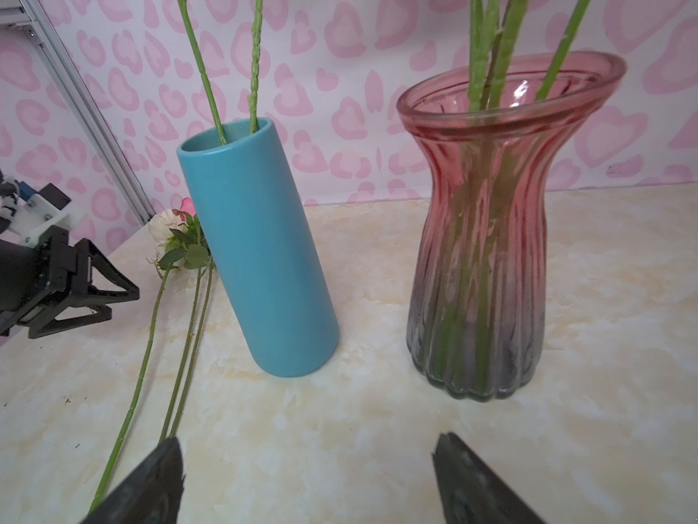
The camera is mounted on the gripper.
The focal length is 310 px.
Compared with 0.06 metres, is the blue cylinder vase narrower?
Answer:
no
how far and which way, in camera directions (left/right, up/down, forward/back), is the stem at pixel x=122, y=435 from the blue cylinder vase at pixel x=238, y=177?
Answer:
0.140 metres to the left; 0.209 metres down; 0.108 metres forward
